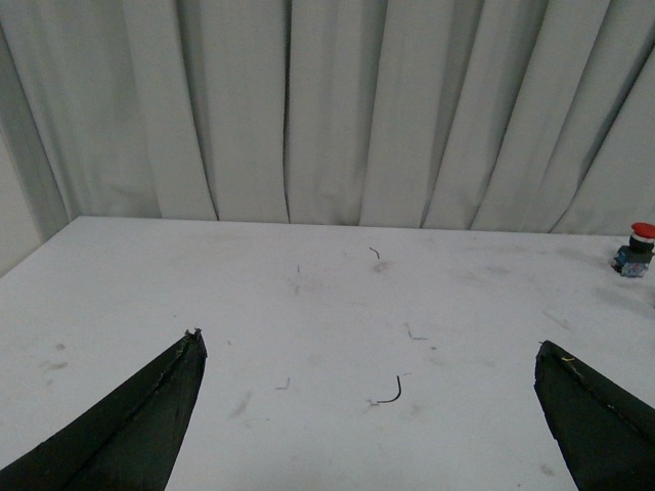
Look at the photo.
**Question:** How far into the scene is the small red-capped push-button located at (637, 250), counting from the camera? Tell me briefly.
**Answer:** 59.0cm from the camera.

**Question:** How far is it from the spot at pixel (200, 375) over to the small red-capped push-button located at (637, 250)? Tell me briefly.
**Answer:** My estimate is 68.8cm.

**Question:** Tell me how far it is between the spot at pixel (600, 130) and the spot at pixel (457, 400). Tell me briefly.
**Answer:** Looks like 46.6cm.

